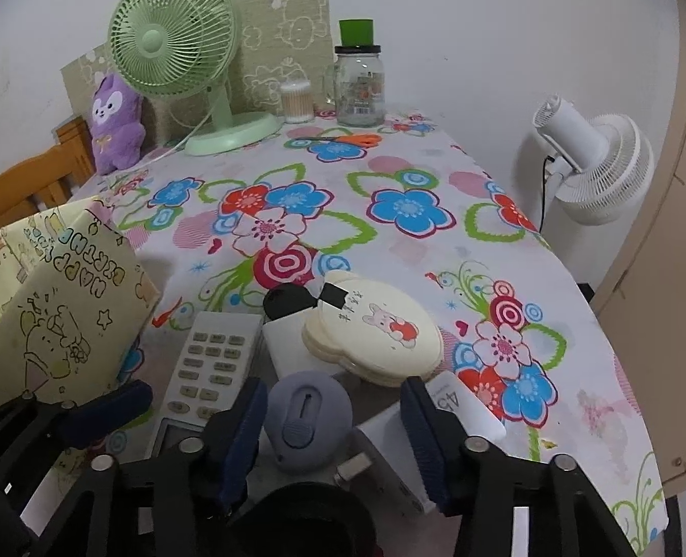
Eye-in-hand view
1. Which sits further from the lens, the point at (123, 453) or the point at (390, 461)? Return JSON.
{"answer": "point at (123, 453)"}
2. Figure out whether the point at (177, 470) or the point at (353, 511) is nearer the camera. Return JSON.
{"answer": "point at (177, 470)"}
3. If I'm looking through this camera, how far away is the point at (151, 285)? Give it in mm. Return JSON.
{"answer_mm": 206}
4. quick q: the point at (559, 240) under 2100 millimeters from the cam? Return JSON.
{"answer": true}
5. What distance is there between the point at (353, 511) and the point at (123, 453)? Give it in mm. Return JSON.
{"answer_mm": 139}
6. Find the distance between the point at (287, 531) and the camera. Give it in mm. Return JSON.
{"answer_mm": 83}
